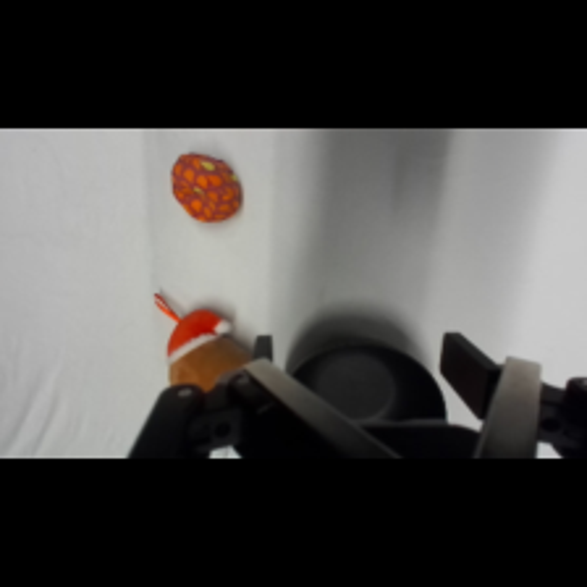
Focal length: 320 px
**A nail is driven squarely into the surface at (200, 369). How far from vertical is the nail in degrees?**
about 30°

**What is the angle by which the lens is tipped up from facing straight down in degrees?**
about 14°

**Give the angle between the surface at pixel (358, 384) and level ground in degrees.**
about 1°

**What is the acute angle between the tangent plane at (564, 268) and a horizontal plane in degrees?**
about 0°

